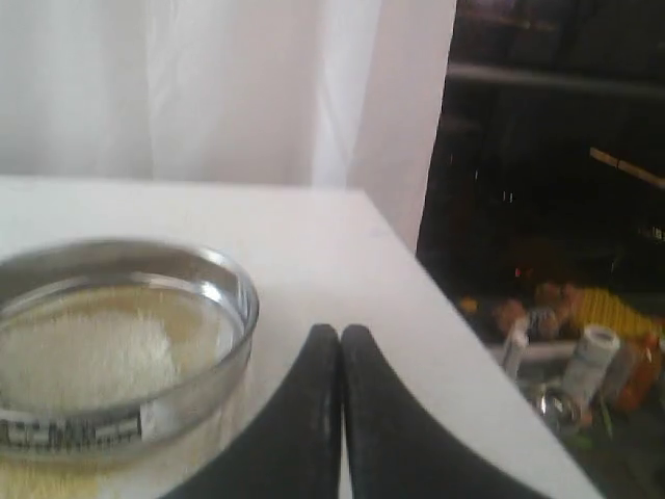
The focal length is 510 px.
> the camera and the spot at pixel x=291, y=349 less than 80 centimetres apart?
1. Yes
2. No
1.
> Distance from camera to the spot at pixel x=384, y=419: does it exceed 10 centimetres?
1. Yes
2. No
2.
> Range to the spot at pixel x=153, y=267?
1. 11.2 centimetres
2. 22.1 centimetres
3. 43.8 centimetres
3.
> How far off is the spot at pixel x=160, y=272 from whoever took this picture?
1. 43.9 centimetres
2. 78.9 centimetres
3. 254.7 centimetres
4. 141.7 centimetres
1.
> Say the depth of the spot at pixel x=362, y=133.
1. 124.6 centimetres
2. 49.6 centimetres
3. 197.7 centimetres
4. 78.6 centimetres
4.
